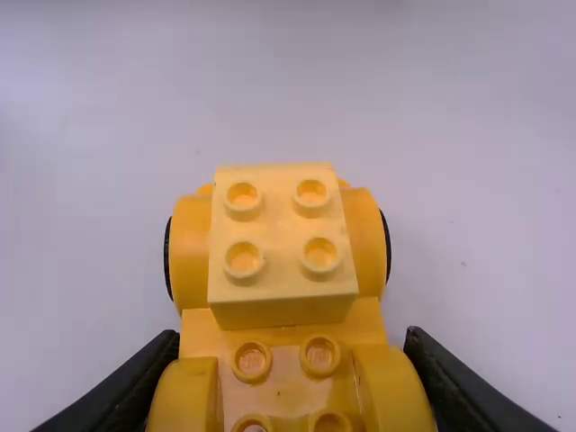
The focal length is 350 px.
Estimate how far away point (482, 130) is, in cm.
15.8
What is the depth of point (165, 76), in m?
0.174
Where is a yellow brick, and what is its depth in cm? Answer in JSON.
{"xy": [281, 265], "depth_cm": 7.6}
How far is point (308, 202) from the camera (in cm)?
8.4
